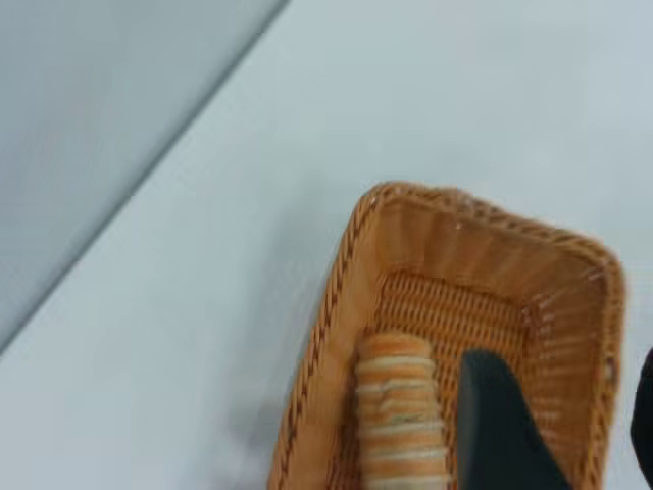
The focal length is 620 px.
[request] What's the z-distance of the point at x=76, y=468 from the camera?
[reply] 47.3 cm.
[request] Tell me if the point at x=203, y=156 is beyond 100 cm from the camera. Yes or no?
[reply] No.
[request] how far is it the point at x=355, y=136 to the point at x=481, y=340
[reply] 20.8 cm.
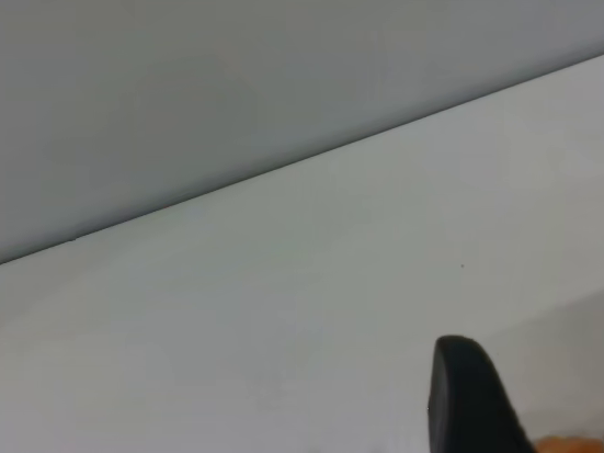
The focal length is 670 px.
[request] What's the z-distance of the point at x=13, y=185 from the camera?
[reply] 46.1 cm.
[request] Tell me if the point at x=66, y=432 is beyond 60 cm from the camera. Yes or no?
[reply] No.
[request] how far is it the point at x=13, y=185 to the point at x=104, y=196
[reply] 6.6 cm.
